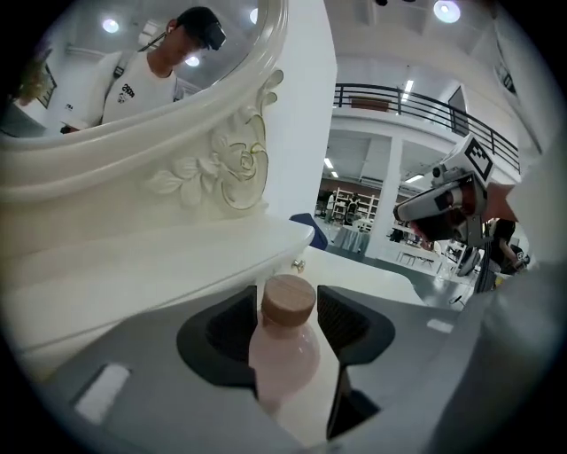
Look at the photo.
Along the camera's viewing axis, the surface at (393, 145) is 175.1 cm out.
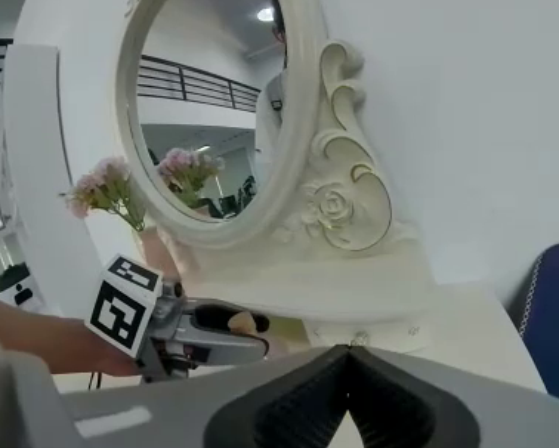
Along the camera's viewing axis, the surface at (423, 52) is 21.3 cm out.
